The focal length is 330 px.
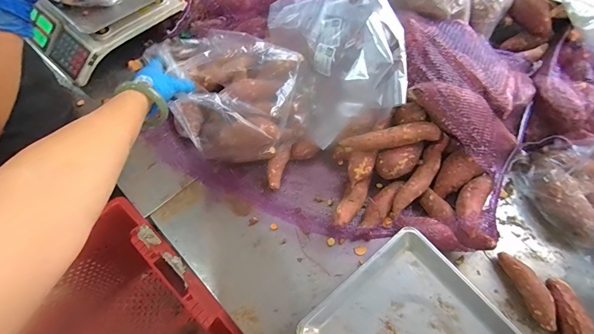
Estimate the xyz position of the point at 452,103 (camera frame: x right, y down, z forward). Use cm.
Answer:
(27.3, -11.1, 57.6)

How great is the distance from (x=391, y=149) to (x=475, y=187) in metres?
0.170

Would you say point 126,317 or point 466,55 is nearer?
point 466,55

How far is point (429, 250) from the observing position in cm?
50.8

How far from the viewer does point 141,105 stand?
0.471 metres

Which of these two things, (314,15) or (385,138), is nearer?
(385,138)

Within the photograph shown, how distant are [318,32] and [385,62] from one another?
0.178 meters

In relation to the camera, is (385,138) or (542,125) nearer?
(385,138)

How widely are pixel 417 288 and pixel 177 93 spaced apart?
0.496m

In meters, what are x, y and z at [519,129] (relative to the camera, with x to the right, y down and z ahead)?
(0.423, -0.072, 0.625)

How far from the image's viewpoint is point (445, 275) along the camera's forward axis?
49.7cm

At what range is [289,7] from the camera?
69.7cm

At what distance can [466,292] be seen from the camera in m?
0.485

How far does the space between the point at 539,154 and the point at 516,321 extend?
0.330 meters

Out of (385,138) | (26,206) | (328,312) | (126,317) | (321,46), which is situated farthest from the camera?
(126,317)

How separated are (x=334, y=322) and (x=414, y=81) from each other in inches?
16.51

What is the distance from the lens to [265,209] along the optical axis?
62.9cm

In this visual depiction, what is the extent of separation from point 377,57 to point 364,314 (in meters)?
0.424

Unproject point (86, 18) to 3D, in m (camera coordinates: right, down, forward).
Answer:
(-0.504, -0.357, 0.787)

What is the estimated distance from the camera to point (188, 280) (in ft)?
2.020

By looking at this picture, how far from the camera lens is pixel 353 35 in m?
0.641

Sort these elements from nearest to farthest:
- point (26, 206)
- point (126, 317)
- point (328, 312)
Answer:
point (26, 206), point (328, 312), point (126, 317)

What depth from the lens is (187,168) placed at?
26.43 inches
